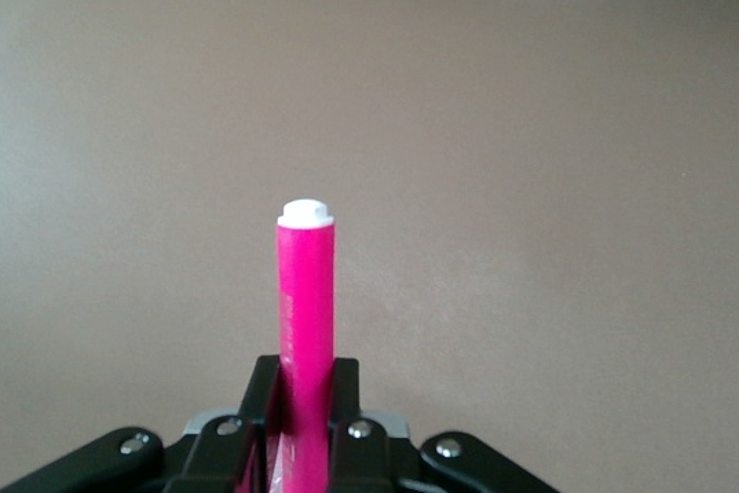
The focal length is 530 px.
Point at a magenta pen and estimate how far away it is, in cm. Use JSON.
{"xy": [307, 335], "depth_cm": 13.9}
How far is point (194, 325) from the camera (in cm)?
30.7
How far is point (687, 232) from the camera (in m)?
0.27
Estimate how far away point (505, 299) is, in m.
0.28
